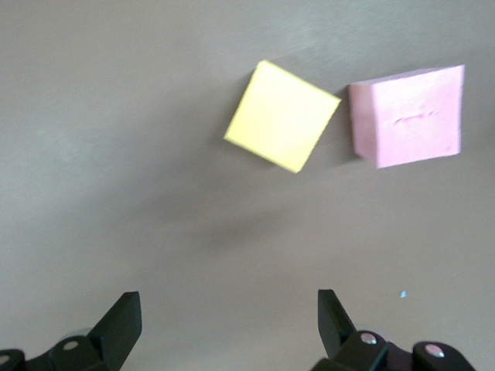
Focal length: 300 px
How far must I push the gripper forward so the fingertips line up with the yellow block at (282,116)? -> Estimated 2.4 inches.
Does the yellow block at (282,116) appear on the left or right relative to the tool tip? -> I'd say right.
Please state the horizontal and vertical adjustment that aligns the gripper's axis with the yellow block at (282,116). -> It's 1.4 inches to the right and 4.1 inches up.
